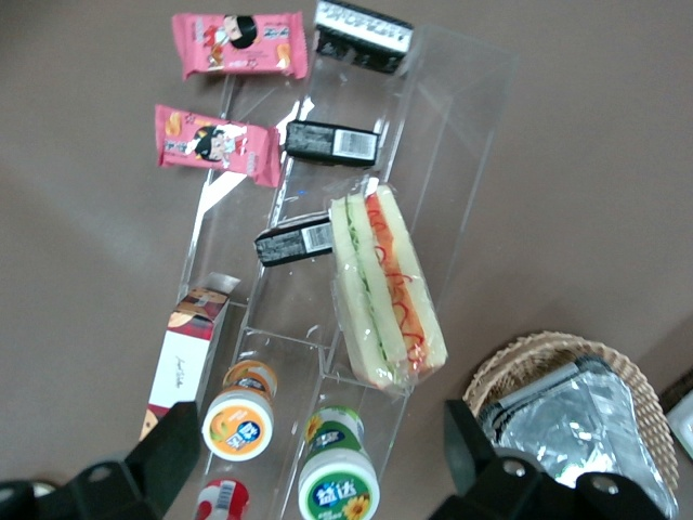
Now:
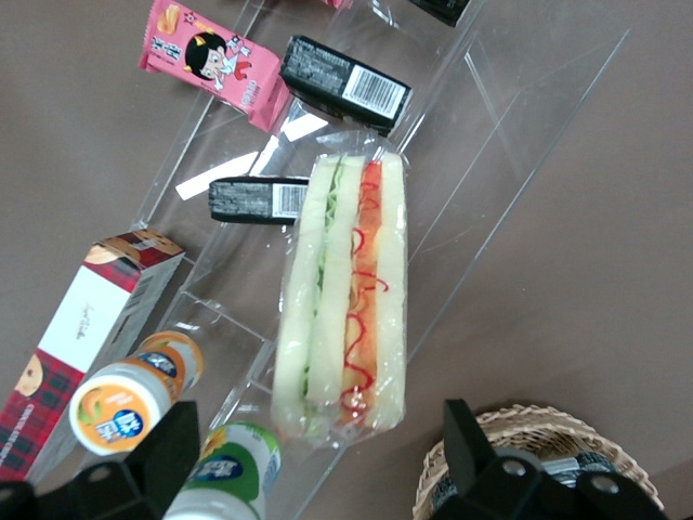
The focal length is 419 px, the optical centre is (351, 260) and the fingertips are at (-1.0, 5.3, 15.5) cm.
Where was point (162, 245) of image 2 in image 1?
[213, 297]
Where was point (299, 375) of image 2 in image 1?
[377, 349]
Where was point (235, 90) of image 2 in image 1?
[240, 163]
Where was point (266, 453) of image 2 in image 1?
[353, 421]
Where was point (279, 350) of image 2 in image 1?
[358, 338]
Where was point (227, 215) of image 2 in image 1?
[274, 261]
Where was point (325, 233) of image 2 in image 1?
[357, 255]
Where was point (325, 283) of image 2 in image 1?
[370, 288]
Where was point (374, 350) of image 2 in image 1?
[417, 320]
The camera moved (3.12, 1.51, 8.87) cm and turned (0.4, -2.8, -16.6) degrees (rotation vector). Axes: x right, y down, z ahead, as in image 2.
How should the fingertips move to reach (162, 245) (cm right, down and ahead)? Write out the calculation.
Same point in image 1: (213, 297)
Lens distortion: small
With the camera's turn undone = (213, 297) rotated by (-0.4, 2.8, 16.6) degrees = (230, 262)
Disparity in x = 230 - 162 = 68 px
Pixels from centre = 230 - 351 = -121 px
Depth = (focal length * move right - pixels from centre * move ahead) / disparity = (419 * 3.12 - (-121) * 8.87) / 68 = (1307.28 - (-1073.27)) / 68 = 2380.55 / 68 = 35.0 cm
Right of the camera = (x - centre x) * depth / focal length = (162 - 351) * 35.0 / 419 = -15.8 cm
Down from the camera = (y - centre y) * depth / focal length = (245 - 260) * 35.0 / 419 = -1.3 cm
Offset = (right, down, depth) - fingertips = (-15.8, -1.3, 35.0) - (-1.0, 5.3, 15.5) = (-14.8, -6.6, 19.5) cm
Would closing now pinch that exact spot? no
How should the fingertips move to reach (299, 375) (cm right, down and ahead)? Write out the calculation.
Same point in image 1: (377, 349)
Lens distortion: small
With the camera's turn undone = (377, 349) rotated by (-0.4, 2.8, 16.6) degrees = (370, 359)
Disparity in x = 370 - 299 = 71 px
Pixels from centre = 370 - 351 = 19 px
Depth = (focal length * move right - pixels from centre * move ahead) / disparity = (419 * 3.12 - 19 * 8.87) / 71 = (1307.28 - 168.53) / 71 = 1138.75 / 71 = 16.0 cm
Right of the camera = (x - centre x) * depth / focal length = (299 - 351) * 16.0 / 419 = -2.0 cm
Down from the camera = (y - centre y) * depth / focal length = (375 - 260) * 16.0 / 419 = 4.4 cm
Offset = (right, down, depth) - fingertips = (-2.0, 4.4, 16.0) - (-1.0, 5.3, 15.5) = (-1.0, -0.9, 0.5) cm
Would closing now pinch that exact spot? maybe
